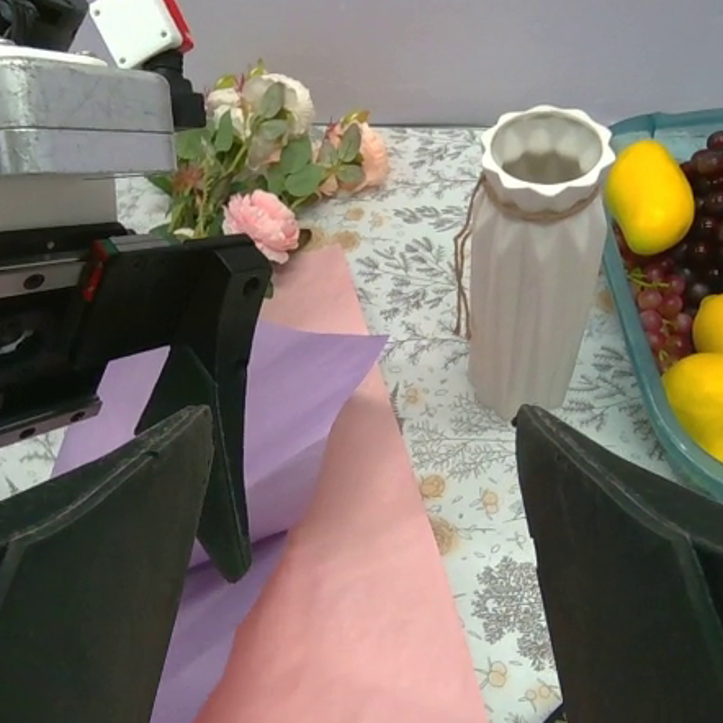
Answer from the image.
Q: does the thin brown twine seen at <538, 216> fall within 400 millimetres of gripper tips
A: Yes.
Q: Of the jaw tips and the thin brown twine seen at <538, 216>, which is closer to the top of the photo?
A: The thin brown twine seen at <538, 216>.
